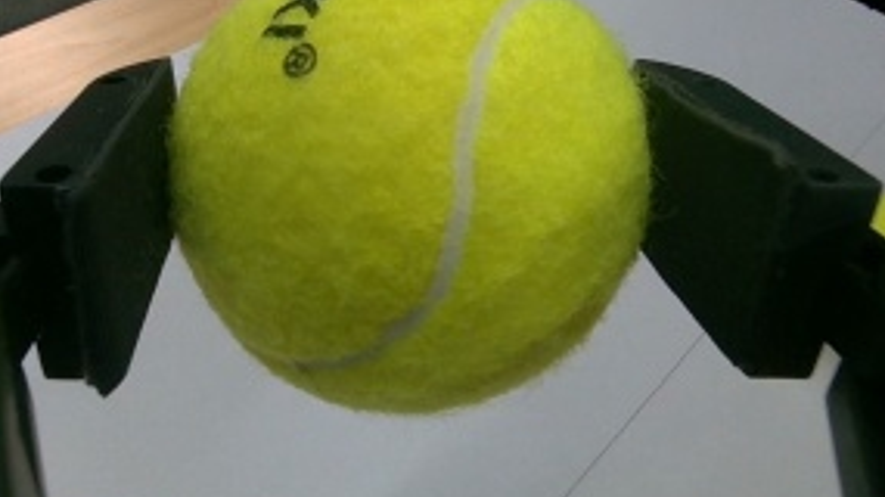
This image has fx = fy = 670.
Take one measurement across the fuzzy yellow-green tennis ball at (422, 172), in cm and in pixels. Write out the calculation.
Physical size: about 6.6 cm
Edges: (172, 172), (647, 172)
Size in the image = 647 - 172 = 475 px
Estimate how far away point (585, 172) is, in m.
0.082
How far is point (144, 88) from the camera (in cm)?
9.8
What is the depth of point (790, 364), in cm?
8.4
